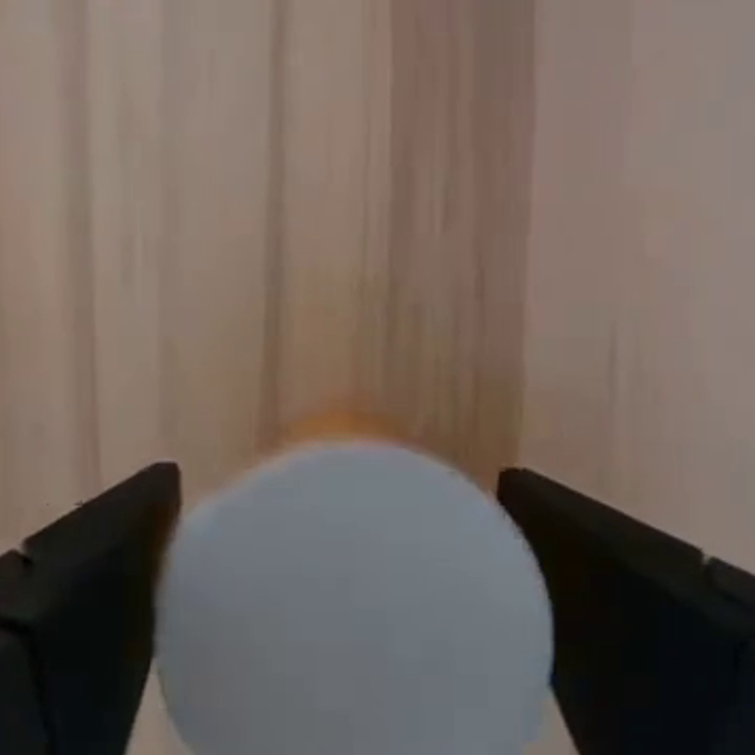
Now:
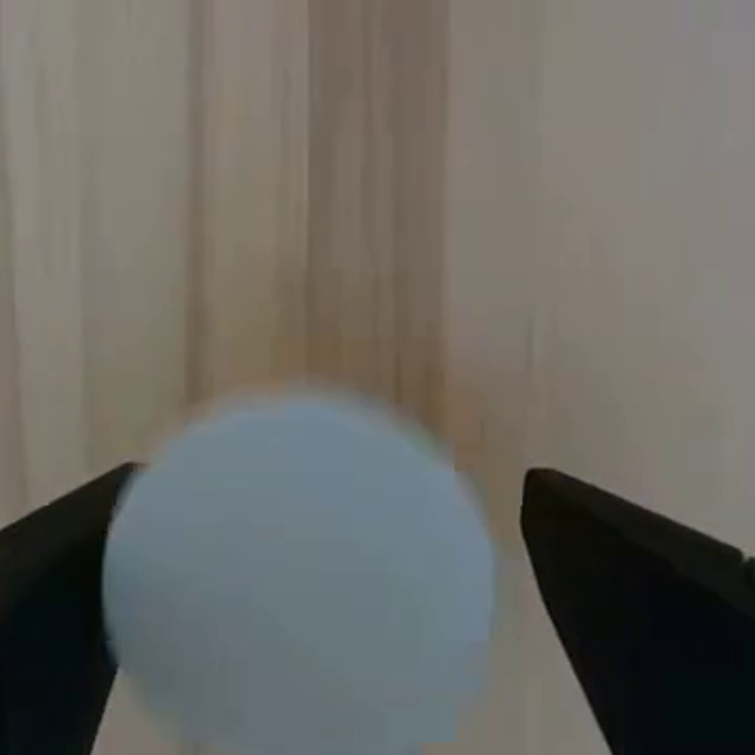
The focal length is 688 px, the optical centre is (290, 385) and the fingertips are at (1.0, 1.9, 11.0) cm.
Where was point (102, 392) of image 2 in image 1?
[176, 389]
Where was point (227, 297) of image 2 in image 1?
[305, 300]
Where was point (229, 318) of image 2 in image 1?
[306, 320]
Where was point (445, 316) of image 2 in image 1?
[524, 322]
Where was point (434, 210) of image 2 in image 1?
[515, 219]
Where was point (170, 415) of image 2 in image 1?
[243, 413]
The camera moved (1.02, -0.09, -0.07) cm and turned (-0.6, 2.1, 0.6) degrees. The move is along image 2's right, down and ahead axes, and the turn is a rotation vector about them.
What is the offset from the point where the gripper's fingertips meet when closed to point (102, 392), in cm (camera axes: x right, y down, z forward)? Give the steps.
Match in image 1: (176, 389)
Lens distortion: small
Corrected for the turn = (176, 389) rotated by (0.6, -2.1, -0.6) degrees = (150, 383)
Parallax in x = 150 - 102 = 48 px
Pixels from centre = 150 - 290 = -140 px
Depth = (focal length × move right - pixels from centre × move ahead) / parallax = (688 × 1.02 - (-140) × (-0.07)) / 48 = (701.76 - 9.8) / 48 = 691.96 / 48 = 14.4 cm
Right of the camera = (x - centre x) × depth / focal length = (102 - 290) × 14.4 / 688 = -3.9 cm
Down from the camera = (y - centre y) × depth / focal length = (392 - 385) × 14.4 / 688 = 0.1 cm
Offset = (right, down, depth) - fingertips = (-3.9, 0.1, 14.4) - (1.0, 1.9, 11.0) = (-4.9, -1.8, 3.4) cm
Between the fingers? no
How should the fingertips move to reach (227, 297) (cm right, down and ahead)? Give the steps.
Match in image 1: (305, 300)
Lens distortion: small
Corrected for the turn = (305, 300) rotated by (0.6, -2.1, -0.6) degrees = (279, 293)
Parallax in x = 279 - 227 = 52 px
Pixels from centre = 279 - 290 = -11 px
Depth = (focal length × move right - pixels from centre × move ahead) / parallax = (688 × 1.02 - (-11) × (-0.07)) / 52 = (701.76 - 0.77) / 52 = 700.99 / 52 = 13.5 cm
Right of the camera = (x - centre x) × depth / focal length = (227 - 290) × 13.5 / 688 = -1.2 cm
Down from the camera = (y - centre y) × depth / focal length = (297 - 385) × 13.5 / 688 = -1.7 cm
Offset = (right, down, depth) - fingertips = (-1.2, -1.7, 13.5) - (1.0, 1.9, 11.0) = (-2.2, -3.6, 2.5) cm
Between the fingers? no
